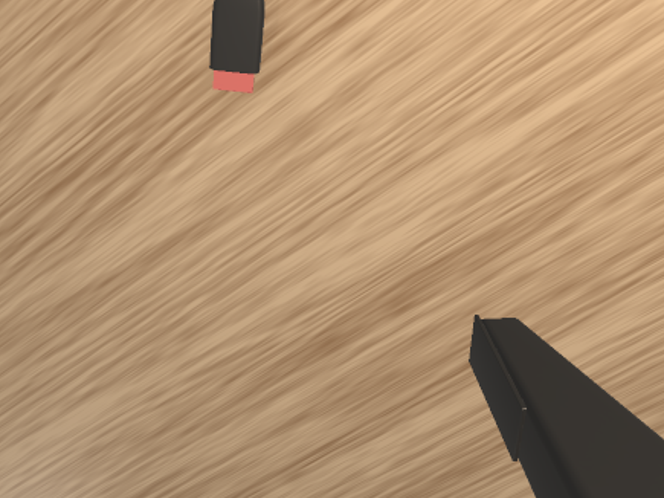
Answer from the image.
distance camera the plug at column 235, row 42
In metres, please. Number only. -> 0.369
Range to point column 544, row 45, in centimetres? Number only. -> 39.2
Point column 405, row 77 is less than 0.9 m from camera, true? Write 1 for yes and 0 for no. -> 1
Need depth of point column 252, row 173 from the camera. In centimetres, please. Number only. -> 41.7
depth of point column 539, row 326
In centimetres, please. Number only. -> 47.4
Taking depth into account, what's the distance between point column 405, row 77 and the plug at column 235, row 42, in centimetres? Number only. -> 9.9
